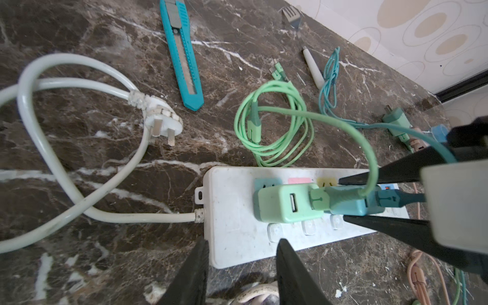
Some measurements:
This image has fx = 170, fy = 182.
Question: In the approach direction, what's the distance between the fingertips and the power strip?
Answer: 1.5 inches

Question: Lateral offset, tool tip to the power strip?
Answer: 0.1 inches to the right

